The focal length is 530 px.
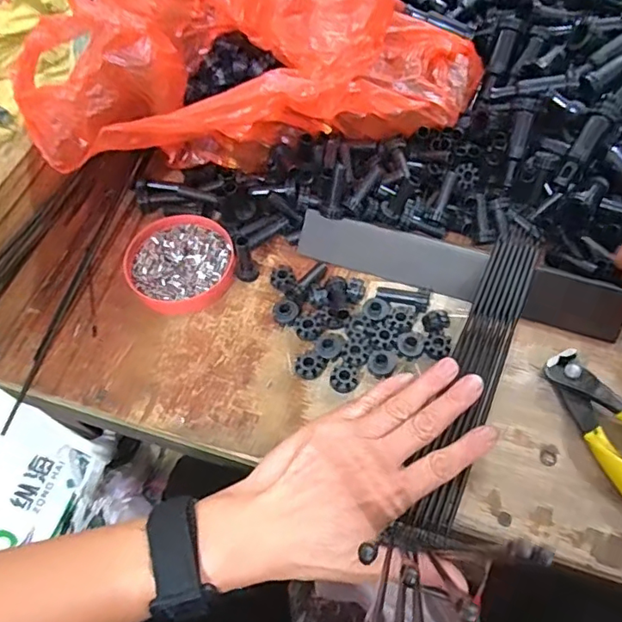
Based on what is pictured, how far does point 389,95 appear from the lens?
1.282 ft

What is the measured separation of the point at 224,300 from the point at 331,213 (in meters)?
0.104

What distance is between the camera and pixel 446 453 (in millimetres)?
306

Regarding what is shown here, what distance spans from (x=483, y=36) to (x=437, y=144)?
0.452ft

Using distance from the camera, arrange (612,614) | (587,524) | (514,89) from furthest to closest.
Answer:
(514,89) → (612,614) → (587,524)

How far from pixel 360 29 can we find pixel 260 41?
107 millimetres

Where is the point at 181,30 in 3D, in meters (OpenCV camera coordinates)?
(-0.100, -0.217, 0.423)

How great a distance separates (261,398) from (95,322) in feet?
0.469

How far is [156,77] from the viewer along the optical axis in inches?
15.98

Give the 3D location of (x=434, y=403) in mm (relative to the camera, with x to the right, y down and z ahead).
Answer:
(77, 58, 322)

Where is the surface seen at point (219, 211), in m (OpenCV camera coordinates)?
(-0.074, -0.080, 0.433)

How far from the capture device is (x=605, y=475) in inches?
12.33

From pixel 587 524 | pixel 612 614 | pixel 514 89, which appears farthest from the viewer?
pixel 514 89

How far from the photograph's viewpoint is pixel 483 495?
316 mm

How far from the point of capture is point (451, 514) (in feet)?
1.019

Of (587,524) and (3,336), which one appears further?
(3,336)

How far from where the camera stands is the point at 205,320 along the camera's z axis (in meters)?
0.393

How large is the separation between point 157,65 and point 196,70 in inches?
2.76

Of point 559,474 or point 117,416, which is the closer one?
point 559,474

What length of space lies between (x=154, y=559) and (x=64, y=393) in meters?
0.147

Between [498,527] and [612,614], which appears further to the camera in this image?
[612,614]

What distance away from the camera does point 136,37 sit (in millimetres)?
387

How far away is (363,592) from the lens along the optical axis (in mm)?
929
